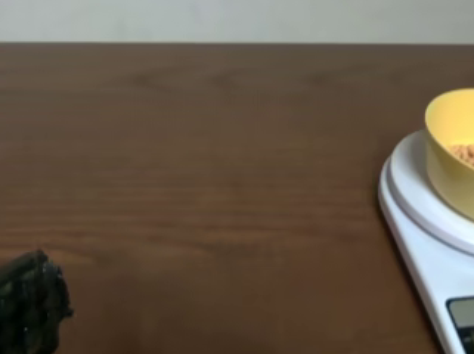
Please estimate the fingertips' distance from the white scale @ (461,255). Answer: About 9.2 in
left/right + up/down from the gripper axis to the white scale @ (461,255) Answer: Right by 4.1 in, down by 5.4 in
